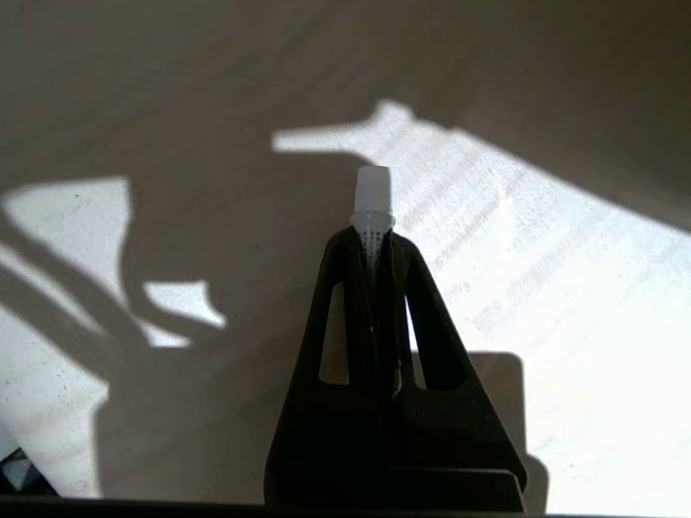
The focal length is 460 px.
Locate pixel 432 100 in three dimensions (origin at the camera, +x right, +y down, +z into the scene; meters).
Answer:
(0.024, -0.044, 0.129)

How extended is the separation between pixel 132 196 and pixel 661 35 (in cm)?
15.9

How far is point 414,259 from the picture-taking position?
0.367 feet

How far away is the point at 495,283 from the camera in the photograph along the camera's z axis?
13.2 centimetres

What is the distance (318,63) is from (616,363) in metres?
0.12

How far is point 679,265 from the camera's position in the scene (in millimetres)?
139

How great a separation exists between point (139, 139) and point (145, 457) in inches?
3.36

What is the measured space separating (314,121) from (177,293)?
59 millimetres

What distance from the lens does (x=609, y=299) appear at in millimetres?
136

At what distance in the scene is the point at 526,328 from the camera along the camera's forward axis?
0.13 metres

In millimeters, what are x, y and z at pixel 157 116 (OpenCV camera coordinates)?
(-50, -38, 121)

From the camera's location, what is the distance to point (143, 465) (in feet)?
0.40

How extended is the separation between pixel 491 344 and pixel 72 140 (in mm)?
127

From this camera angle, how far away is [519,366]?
133 mm

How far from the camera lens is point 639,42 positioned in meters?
0.14

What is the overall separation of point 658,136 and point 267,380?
13.3 cm

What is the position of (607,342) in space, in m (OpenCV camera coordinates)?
(0.076, 0.024, 0.136)

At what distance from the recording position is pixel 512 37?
5.16 inches
